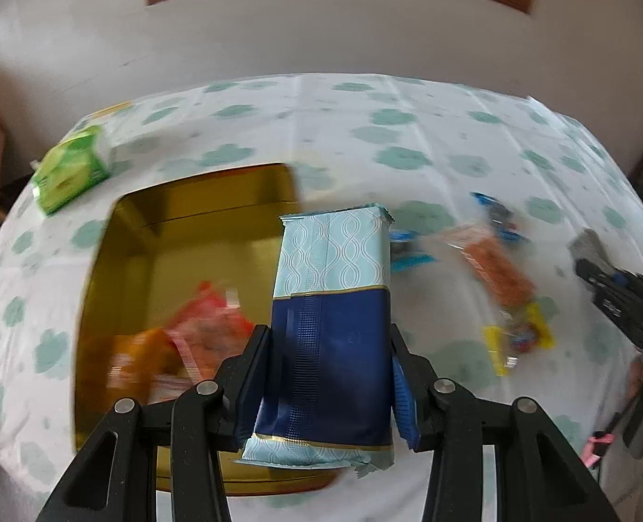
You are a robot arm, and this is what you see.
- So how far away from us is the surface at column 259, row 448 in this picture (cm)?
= 8.9
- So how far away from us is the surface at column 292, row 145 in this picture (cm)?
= 32.9
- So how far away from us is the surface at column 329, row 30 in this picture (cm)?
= 84.4
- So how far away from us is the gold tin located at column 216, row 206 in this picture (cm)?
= 25.9
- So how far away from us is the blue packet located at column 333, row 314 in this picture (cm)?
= 10.9
